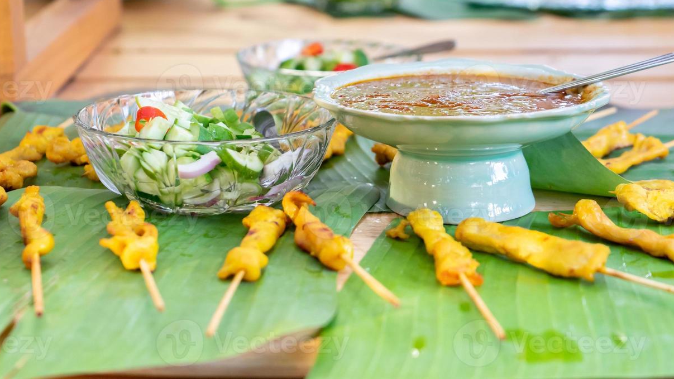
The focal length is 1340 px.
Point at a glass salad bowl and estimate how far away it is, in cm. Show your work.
Position in the image: (204, 146)
Opposite edges: (84, 144), (325, 148)
Span in pixels = sqrt((325 - 84)^2 + (148 - 144)^2) = 241 px
Actual span ≈ 14.7 cm
Depth = focal length * actual span / span in pixels = 1340 * 14.7 / 241 = 81.7 cm
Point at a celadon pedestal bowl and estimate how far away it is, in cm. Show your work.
Position in the image: (459, 143)
Opposite edges: (316, 101), (602, 106)
Span in pixels = sqrt((602 - 316)^2 + (106 - 101)^2) = 286 px
Actual span ≈ 17.3 cm
Depth = focal length * actual span / span in pixels = 1340 * 17.3 / 286 = 81.1 cm
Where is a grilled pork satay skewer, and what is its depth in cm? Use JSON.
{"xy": [564, 257], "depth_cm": 73.7}
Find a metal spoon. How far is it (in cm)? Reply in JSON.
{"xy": [615, 72], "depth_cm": 82.2}
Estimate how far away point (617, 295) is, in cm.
72.3
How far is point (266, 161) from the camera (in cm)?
81.3
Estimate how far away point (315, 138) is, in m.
0.831
